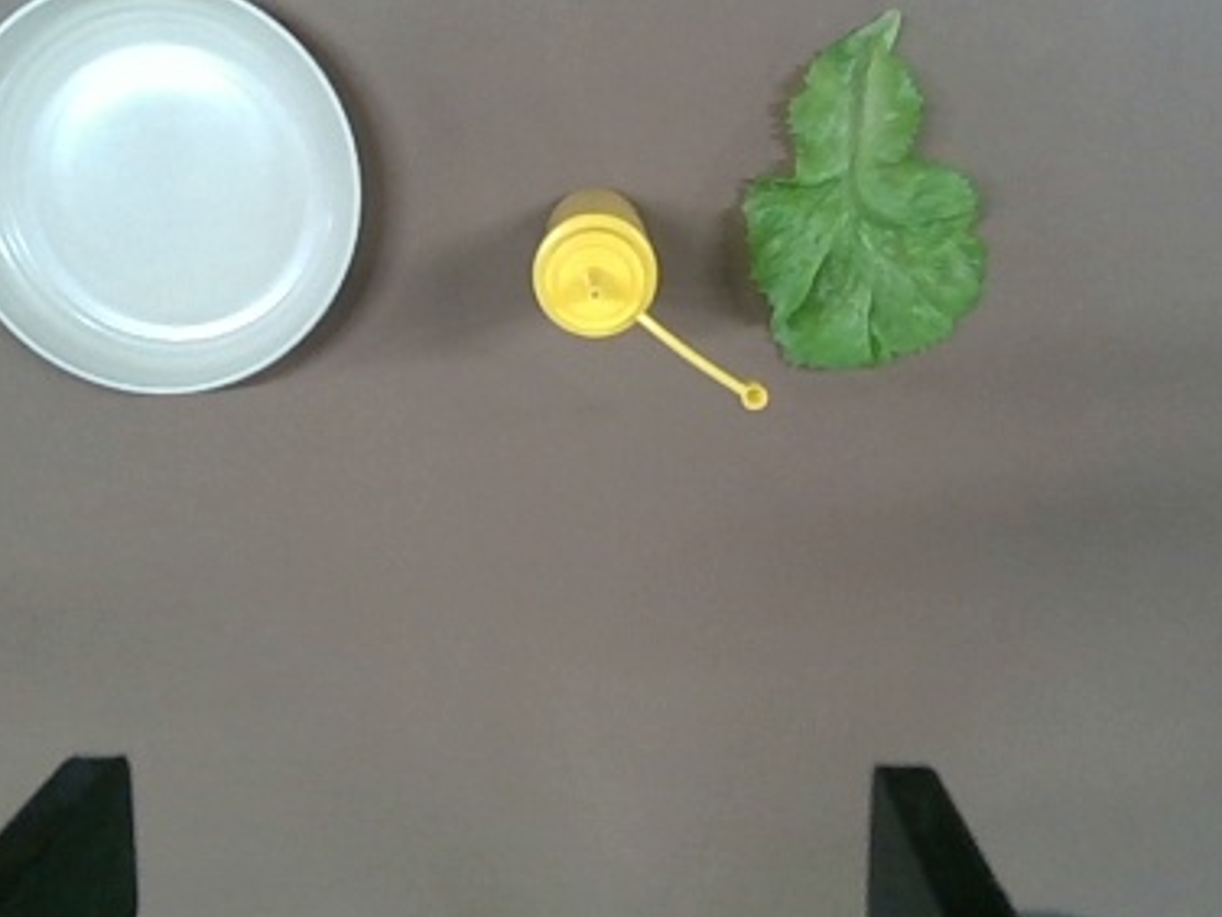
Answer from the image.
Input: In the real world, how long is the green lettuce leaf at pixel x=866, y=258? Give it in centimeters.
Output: 14 centimeters
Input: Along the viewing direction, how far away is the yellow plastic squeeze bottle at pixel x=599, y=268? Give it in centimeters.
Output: 47 centimeters
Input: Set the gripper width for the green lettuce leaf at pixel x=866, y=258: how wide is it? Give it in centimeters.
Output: 10 centimeters
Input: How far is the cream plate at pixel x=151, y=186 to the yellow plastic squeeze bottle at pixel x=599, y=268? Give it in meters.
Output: 0.26 meters
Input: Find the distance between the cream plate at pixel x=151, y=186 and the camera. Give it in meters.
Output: 0.61 meters
